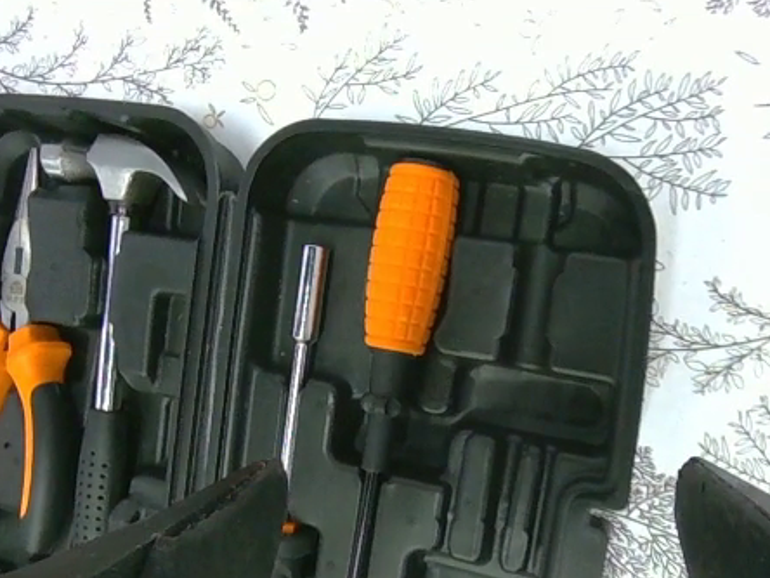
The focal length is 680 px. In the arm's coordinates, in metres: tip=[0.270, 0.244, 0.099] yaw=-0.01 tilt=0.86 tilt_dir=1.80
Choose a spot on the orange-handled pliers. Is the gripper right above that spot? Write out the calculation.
Orange-handled pliers: pixel (21, 356)
Going straight down, the gripper lands at: (542, 437)
Offset right in the picture ≈ -0.209 m
Offset up in the picture ≈ 0.028 m
Picture right, in the arm's axes = (cos(yaw), sin(yaw)) = (cos(-0.01), sin(-0.01)) = (1.000, -0.010)
Picture up, in the arm's axes = (-sin(yaw), cos(yaw)) = (0.010, 1.000)
Move = offset right × picture right + offset up × picture up = -0.209 × (1.000, -0.010) + 0.028 × (0.010, 1.000) = (-0.209, 0.030) m
New position = tip + move = (0.270, 0.244) + (-0.209, 0.030) = (0.061, 0.274) m
Length of the move = √((-0.209)² + 0.030²) = 0.211 m
Lined up (within 0.02 m)? 0.211 ≥ 0.02, so no
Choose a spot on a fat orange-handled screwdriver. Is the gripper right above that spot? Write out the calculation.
Fat orange-handled screwdriver: pixel (415, 226)
Going straight down, the gripper lands at: (542, 437)
Offset right in the picture ≈ -0.041 m
Offset up in the picture ≈ 0.069 m
Picture right, in the arm's axes = (cos(yaw), sin(yaw)) = (cos(-0.01), sin(-0.01)) = (1.000, -0.010)
Picture up, in the arm's axes = (-sin(yaw), cos(yaw)) = (0.010, 1.000)
Move = offset right × picture right + offset up × picture up = -0.041 × (1.000, -0.010) + 0.069 × (0.010, 1.000) = (-0.040, 0.069) m
New position = tip + move = (0.270, 0.244) + (-0.040, 0.069) = (0.230, 0.313) m
Length of the move = √((-0.040)² + 0.069²) = 0.080 m
Lined up (within 0.02 m)? 0.080 ≥ 0.02, so no
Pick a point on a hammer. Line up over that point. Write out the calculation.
Hammer: pixel (125, 167)
Going straight down, the gripper lands at: (542, 437)
Offset right in the picture ≈ -0.158 m
Offset up in the picture ≈ 0.098 m
Picture right, in the arm's axes = (cos(yaw), sin(yaw)) = (cos(-0.01), sin(-0.01)) = (1.000, -0.010)
Picture up, in the arm's axes = (-sin(yaw), cos(yaw)) = (0.010, 1.000)
Move = offset right × picture right + offset up × picture up = -0.158 × (1.000, -0.010) + 0.098 × (0.010, 1.000) = (-0.157, 0.100) m
New position = tip + move = (0.270, 0.244) + (-0.157, 0.100) = (0.113, 0.344) m
Length of the move = √((-0.157)² + 0.100²) = 0.186 m
Already lined up (within 0.02 m)? 0.186 ≥ 0.02, so no
